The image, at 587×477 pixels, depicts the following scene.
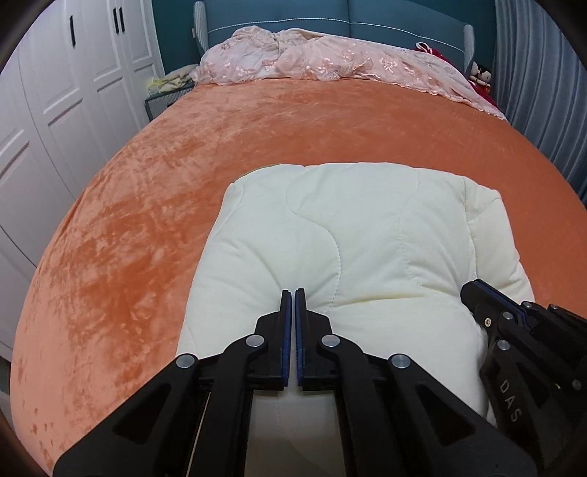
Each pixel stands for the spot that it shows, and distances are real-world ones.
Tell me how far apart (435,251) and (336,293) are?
0.07 meters

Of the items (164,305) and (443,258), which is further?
(164,305)

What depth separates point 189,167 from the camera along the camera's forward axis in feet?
1.18

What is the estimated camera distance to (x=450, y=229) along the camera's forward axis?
128 mm

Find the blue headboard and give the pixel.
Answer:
[367, 18]

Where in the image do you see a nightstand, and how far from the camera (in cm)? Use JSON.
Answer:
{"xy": [161, 98], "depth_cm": 111.2}

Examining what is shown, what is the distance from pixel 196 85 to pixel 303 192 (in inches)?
48.00

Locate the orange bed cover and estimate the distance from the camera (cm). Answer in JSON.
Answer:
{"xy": [146, 183], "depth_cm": 34.0}

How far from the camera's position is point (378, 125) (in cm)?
44.8

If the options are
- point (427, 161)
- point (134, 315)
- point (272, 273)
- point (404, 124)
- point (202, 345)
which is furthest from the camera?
point (404, 124)

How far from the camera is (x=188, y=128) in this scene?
0.49 meters

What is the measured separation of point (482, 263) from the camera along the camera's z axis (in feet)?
0.40

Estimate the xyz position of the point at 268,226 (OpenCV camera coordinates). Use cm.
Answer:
(-1.7, -0.6, 15.2)

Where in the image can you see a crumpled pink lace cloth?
(330, 62)

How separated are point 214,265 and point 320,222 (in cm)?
7.6

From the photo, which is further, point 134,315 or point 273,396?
point 134,315

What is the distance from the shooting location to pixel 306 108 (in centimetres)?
52.6

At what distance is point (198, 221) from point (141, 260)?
91 millimetres

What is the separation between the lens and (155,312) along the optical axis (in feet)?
0.62

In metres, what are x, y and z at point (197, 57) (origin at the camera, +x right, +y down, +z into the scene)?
(-0.682, -1.261, 1.101)

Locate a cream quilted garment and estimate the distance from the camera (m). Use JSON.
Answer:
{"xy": [367, 235], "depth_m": 0.130}

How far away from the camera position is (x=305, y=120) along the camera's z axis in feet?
1.52
